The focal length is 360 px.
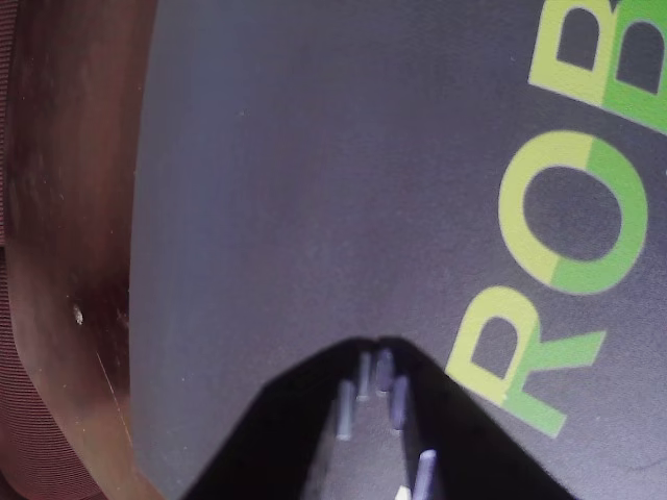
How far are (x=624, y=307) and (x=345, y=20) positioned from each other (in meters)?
0.115

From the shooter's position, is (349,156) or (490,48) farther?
(349,156)

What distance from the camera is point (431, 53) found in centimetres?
10.2

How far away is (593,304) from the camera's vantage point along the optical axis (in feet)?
0.329

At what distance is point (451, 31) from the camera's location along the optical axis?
3.83 inches

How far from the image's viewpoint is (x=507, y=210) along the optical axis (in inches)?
4.14

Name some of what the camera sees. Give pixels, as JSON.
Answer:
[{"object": "mat", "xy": [334, 188]}]

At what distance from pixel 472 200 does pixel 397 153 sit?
0.095 feet

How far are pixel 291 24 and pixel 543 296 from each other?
120mm

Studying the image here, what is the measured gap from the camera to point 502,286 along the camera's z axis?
115mm

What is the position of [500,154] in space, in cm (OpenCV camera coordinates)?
(5.5, -3.3, 10.1)

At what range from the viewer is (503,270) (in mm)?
113

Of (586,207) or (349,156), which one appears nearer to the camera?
(586,207)

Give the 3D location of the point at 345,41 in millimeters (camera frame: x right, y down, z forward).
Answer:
(13, -74, 116)

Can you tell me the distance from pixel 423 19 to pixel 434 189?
47mm

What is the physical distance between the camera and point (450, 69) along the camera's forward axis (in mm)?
100

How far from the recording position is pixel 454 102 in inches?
4.06
